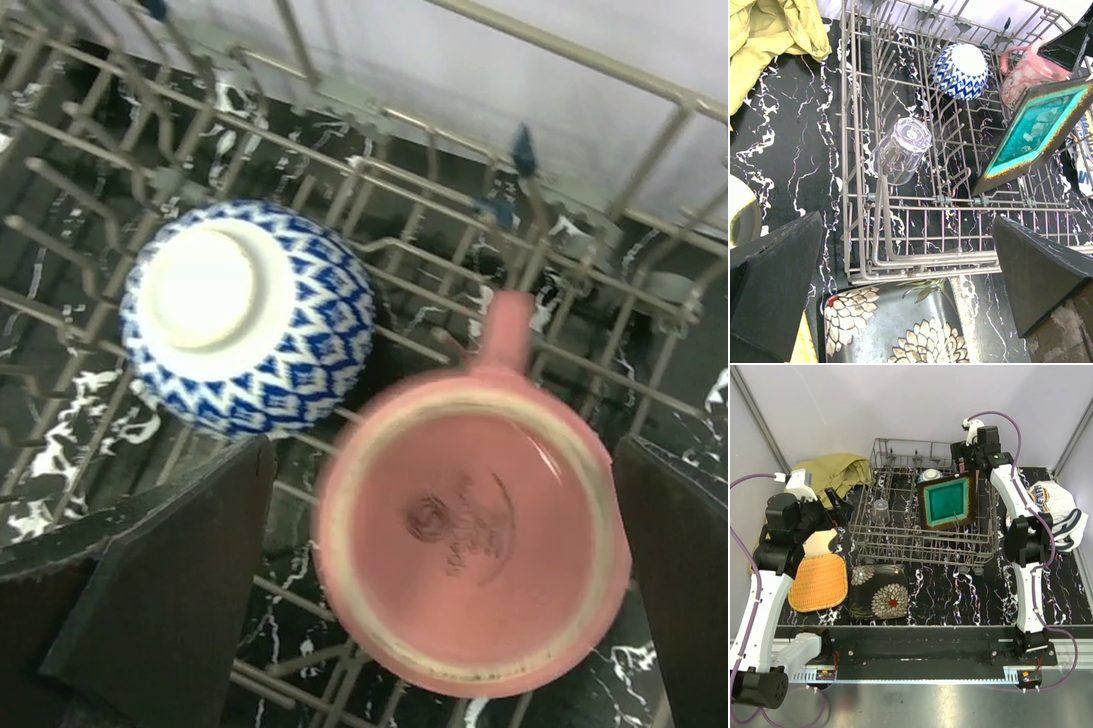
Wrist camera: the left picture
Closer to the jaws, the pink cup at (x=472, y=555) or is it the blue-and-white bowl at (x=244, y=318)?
Should be the pink cup.

